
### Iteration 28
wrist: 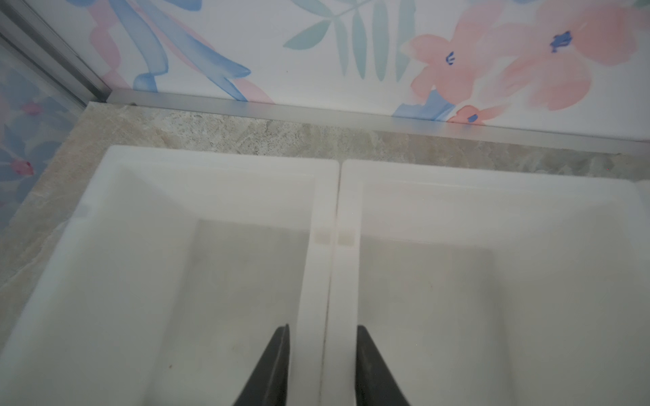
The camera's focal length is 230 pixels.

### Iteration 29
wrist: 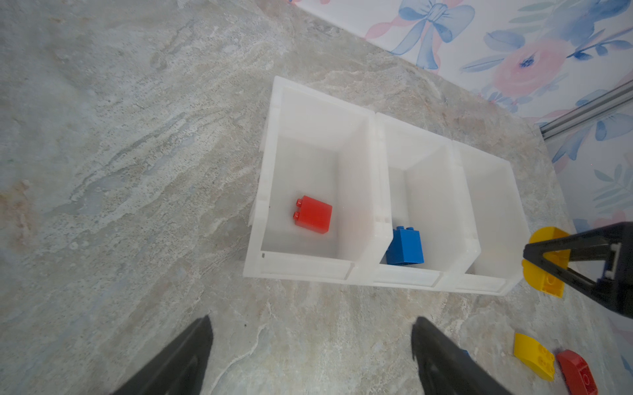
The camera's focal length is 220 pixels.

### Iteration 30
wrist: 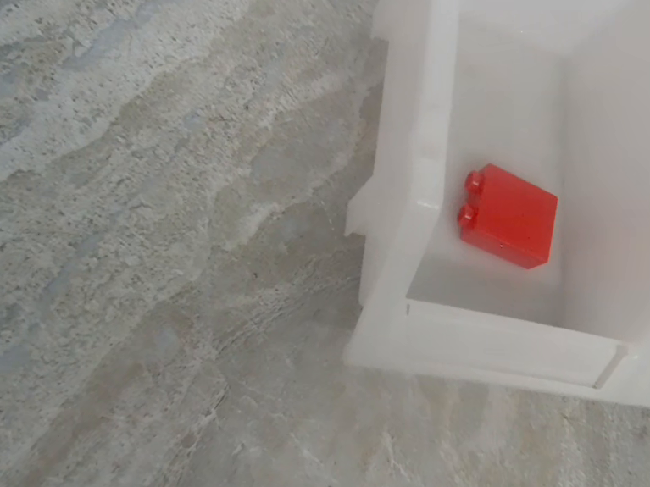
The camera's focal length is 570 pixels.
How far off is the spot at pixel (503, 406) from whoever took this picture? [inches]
9.5 inches
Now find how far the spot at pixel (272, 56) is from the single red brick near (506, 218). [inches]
4.7 inches
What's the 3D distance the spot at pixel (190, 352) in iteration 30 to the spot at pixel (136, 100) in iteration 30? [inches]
3.6 inches
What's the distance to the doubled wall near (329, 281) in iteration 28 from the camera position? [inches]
3.5 inches
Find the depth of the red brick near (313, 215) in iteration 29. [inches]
10.3 inches
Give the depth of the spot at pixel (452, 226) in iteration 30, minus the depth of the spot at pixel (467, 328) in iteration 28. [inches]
4.1 inches
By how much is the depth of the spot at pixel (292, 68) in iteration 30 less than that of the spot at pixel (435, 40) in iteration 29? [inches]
8.2 inches
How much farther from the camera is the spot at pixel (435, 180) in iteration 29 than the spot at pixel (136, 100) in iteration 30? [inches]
2.7 inches
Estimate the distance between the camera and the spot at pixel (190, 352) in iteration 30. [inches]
8.5 inches
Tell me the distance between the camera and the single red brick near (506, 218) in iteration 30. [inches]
9.5 inches
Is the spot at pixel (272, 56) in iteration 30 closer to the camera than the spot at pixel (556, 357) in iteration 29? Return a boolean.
true
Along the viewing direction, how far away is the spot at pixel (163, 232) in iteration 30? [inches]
8.8 inches
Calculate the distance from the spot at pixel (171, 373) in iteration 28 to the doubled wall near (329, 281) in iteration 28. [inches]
5.5 inches
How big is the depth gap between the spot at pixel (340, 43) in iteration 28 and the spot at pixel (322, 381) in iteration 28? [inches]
4.2 inches
